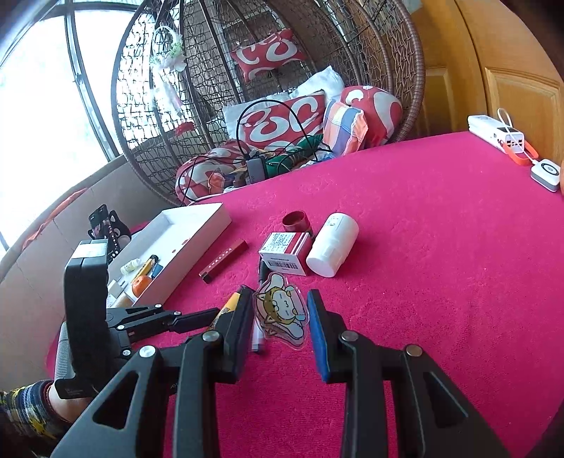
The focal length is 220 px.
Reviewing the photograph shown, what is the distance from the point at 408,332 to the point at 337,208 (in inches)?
7.80

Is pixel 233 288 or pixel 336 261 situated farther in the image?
pixel 233 288

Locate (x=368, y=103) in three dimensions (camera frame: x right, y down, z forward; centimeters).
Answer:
(18.8, -28.6, 36.8)

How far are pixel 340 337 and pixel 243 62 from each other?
1.094 meters

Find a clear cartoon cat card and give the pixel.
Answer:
(282,310)

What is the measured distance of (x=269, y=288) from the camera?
121 mm

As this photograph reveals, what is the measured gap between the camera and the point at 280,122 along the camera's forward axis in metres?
0.785

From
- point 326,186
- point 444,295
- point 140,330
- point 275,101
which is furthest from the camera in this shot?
point 275,101

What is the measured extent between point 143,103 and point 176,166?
318 mm

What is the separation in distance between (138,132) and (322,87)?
0.747 meters

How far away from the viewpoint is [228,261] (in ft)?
0.947

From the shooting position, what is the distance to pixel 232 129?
2.882 ft

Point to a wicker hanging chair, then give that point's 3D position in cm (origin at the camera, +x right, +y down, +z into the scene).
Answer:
[247, 88], at (-16.3, -75.2, 89.9)

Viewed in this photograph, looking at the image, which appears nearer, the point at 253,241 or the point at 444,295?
the point at 444,295

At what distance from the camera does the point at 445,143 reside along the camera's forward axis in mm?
310

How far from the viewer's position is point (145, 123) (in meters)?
0.641

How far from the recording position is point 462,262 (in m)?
0.145

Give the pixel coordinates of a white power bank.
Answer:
[497,134]

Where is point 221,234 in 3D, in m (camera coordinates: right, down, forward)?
(-0.102, -0.007, 0.371)

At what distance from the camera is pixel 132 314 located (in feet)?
0.576
